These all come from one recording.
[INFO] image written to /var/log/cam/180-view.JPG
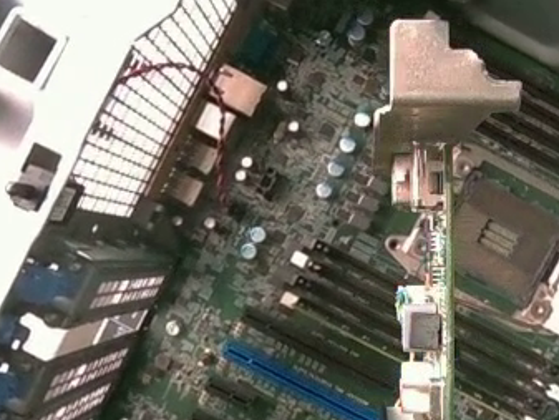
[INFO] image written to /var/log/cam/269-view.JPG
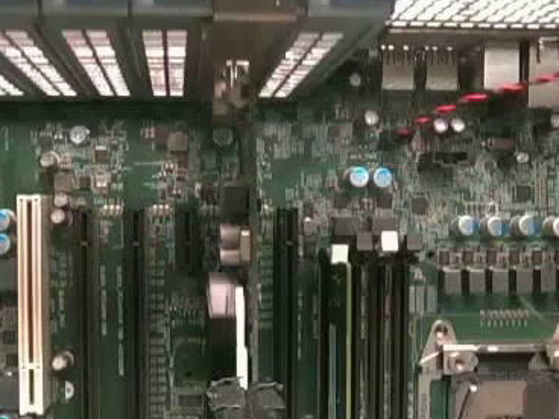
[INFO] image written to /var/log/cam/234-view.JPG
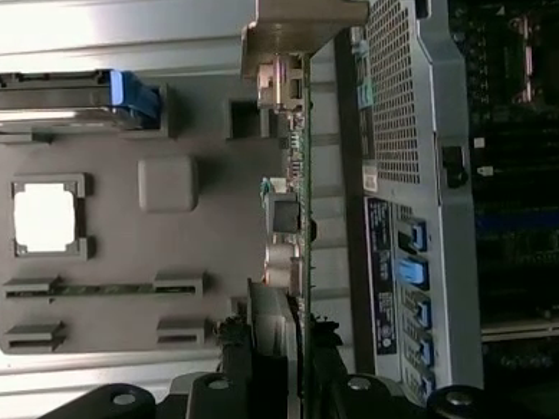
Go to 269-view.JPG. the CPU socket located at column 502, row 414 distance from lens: 0.263 metres
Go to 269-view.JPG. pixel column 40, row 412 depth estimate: 0.218 metres
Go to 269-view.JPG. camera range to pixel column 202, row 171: 0.245 metres
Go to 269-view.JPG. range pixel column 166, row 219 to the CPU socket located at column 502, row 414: 0.165 metres
